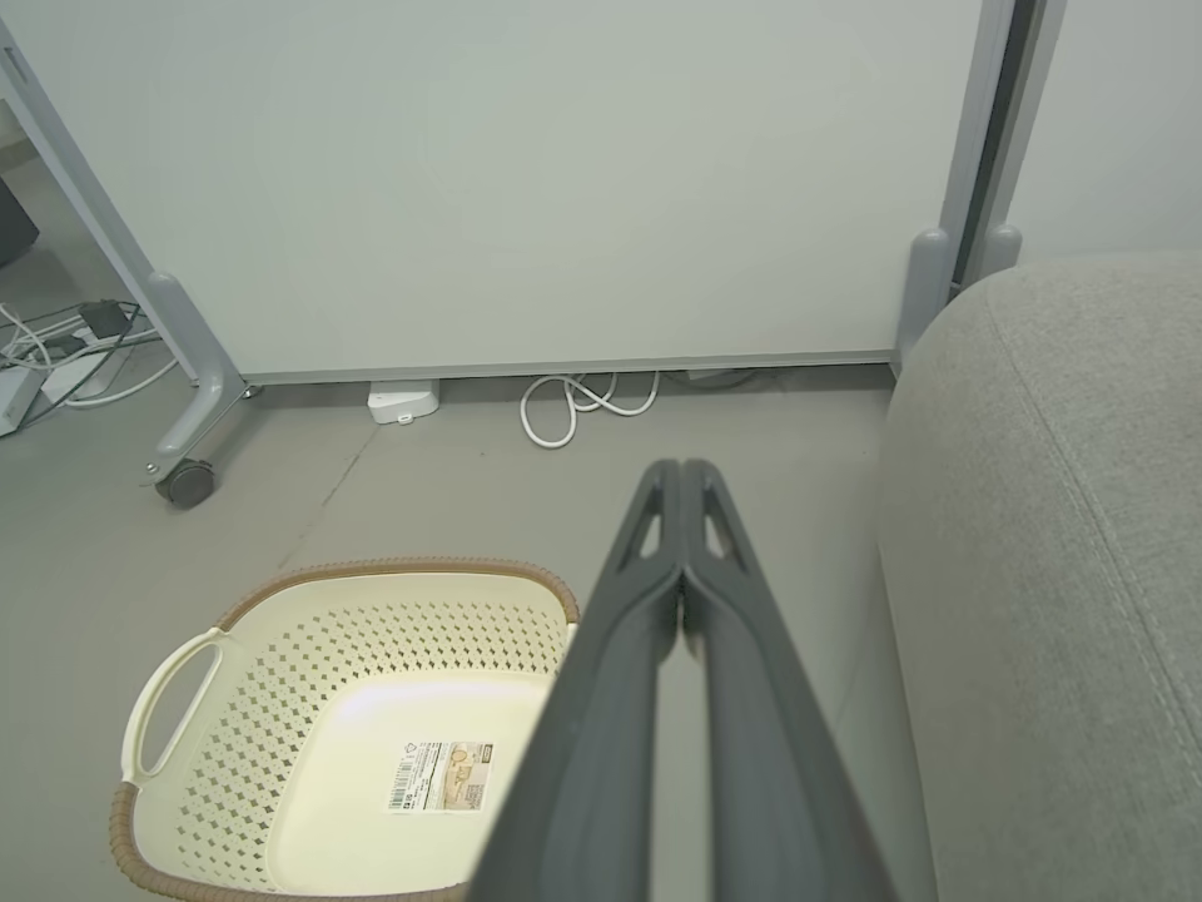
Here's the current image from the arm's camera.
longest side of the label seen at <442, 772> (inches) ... 3.2
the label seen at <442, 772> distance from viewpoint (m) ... 0.513
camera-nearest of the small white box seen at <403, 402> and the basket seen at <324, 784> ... basket
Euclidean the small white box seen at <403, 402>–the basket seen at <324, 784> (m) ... 0.515
